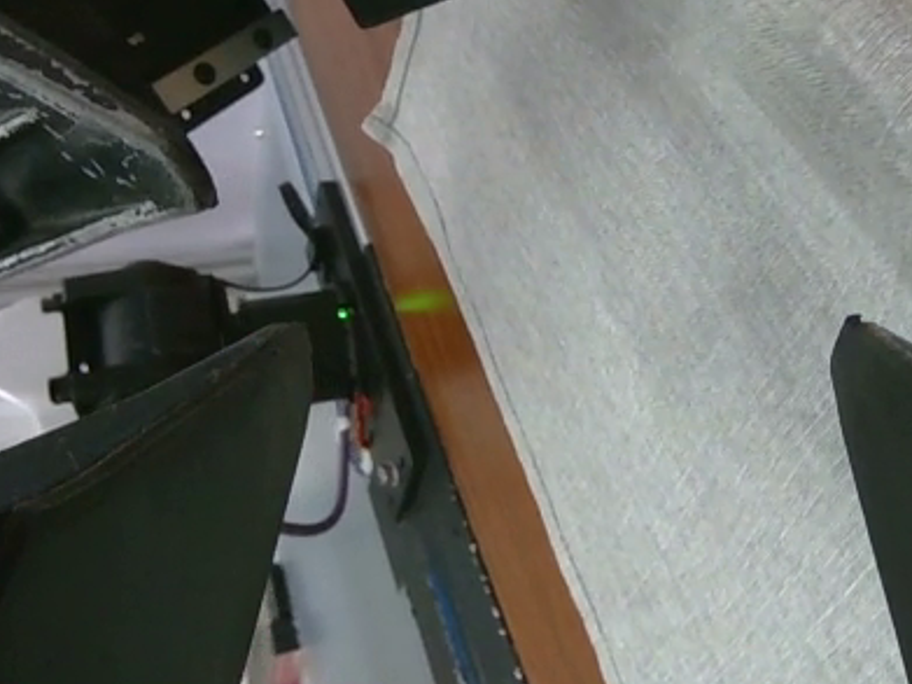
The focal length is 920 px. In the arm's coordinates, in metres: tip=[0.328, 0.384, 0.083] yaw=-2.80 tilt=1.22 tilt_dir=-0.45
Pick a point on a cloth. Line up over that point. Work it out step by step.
Cloth: pixel (712, 134)
Going straight down, the gripper lands at: (872, 298)
Offset right in the image: about -0.052 m
Offset up in the image: about 0.029 m
Image right, in the arm's axes = (cos(yaw), sin(yaw)) = (cos(-2.80), sin(-2.80)) = (-0.942, -0.335)
Image up, in the arm's axes = (-sin(yaw), cos(yaw)) = (0.335, -0.942)
Move = offset right * image right + offset up * image up = -0.052 * (-0.942, -0.335) + 0.029 * (0.335, -0.942) = (0.059, -0.010) m
Target = tip + move = (0.328, 0.384) + (0.059, -0.010) = (0.387, 0.374) m
Distance to move = sqrt(0.059^2 + (-0.010)^2) = 0.060 m
Lined up already (within 0.02 m)? 0.060 >= 0.02, so no
